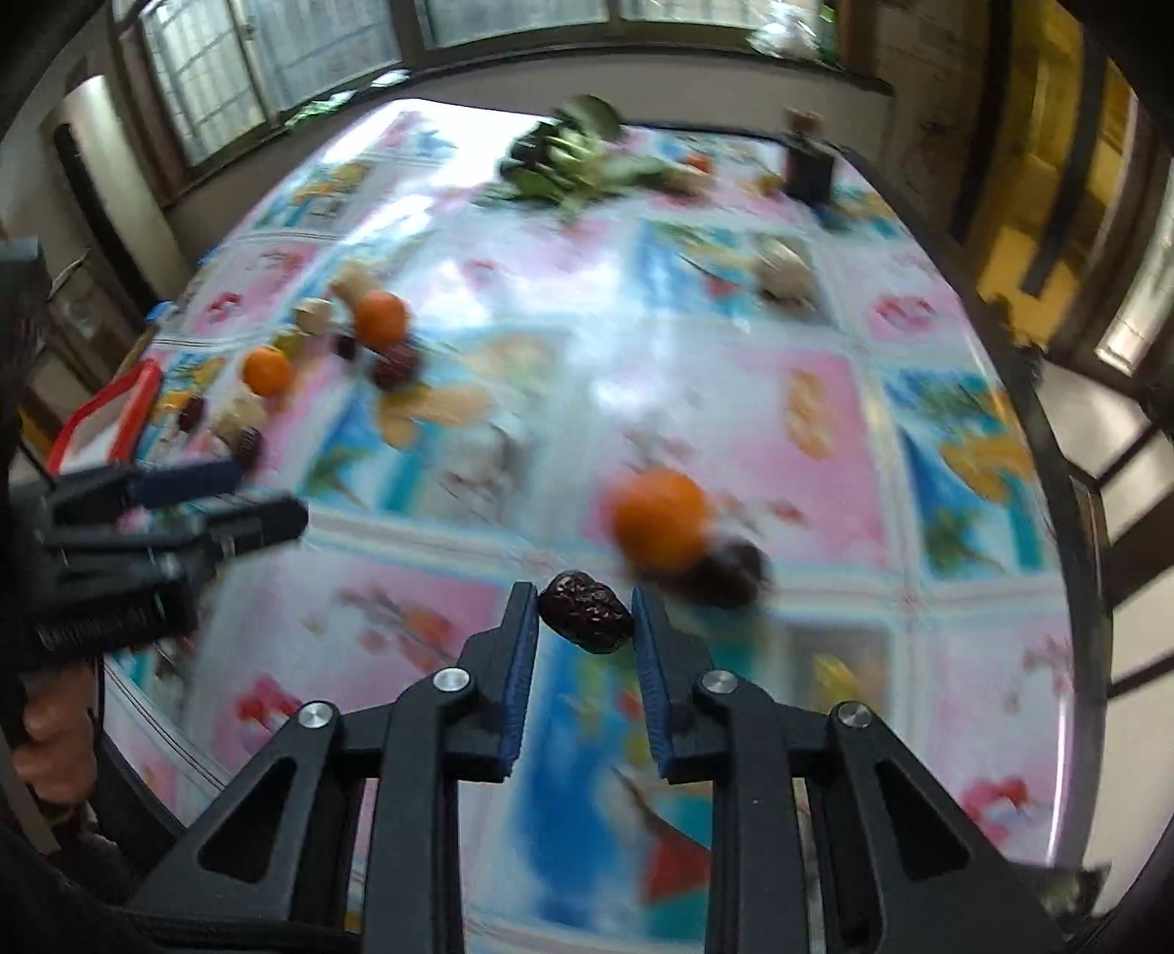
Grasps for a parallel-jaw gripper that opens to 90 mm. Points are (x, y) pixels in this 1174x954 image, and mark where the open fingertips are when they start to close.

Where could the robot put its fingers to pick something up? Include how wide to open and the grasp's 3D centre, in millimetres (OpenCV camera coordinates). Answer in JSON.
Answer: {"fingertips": [[739, 268], [823, 299]], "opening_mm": 56, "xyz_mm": [121, -123, 237]}

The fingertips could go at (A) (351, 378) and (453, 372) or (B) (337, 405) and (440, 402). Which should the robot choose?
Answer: A

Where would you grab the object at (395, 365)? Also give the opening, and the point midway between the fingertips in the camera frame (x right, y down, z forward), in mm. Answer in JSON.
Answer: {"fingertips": [[347, 401], [453, 348]], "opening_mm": 67, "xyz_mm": [-101, -61, 231]}

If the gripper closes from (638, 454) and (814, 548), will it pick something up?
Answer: No

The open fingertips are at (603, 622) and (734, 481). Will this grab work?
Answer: Yes

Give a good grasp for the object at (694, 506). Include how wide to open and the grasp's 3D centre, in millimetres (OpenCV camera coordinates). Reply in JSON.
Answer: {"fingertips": [[602, 495], [779, 612]], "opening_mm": 79, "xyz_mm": [38, 24, 158]}

